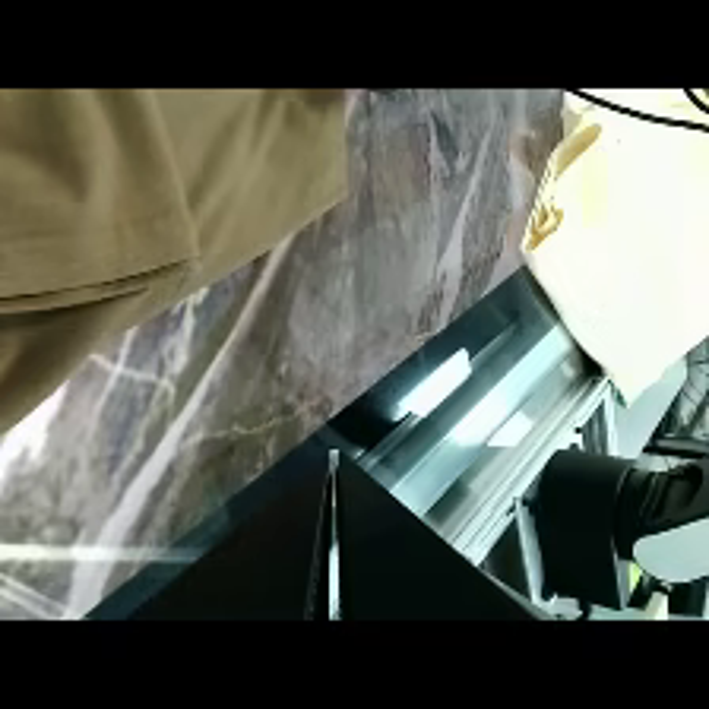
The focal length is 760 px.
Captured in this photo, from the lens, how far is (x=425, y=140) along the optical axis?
1.823 feet

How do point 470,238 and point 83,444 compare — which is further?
point 470,238

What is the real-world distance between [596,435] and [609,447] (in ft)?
0.089

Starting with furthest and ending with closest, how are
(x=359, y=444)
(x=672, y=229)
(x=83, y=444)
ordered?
(x=672, y=229) → (x=359, y=444) → (x=83, y=444)

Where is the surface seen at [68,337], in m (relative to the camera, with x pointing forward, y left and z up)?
(0.344, 0.119, 0.013)

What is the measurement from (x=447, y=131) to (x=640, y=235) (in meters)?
0.283

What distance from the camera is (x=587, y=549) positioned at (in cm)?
67.0

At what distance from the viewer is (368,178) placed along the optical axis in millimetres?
511

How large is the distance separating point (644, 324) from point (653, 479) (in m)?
0.206

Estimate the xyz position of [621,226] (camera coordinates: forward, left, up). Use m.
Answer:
(0.729, -0.279, 0.135)

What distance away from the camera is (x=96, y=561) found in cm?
37.5

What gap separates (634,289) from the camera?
2.538 feet

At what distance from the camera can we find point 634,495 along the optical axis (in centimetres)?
65.3

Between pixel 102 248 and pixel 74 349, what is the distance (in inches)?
1.92

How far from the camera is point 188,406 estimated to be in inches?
16.18

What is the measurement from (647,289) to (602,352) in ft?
0.257

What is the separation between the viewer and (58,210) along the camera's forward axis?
1.092 feet

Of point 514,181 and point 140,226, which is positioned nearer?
point 140,226

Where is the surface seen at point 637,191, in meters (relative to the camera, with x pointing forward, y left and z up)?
(0.730, -0.295, 0.169)

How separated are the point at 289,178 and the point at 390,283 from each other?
4.98 inches

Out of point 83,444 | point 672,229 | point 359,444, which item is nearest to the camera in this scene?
point 83,444

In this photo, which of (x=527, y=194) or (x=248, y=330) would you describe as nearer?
(x=248, y=330)

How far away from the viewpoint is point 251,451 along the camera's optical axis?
1.484 ft
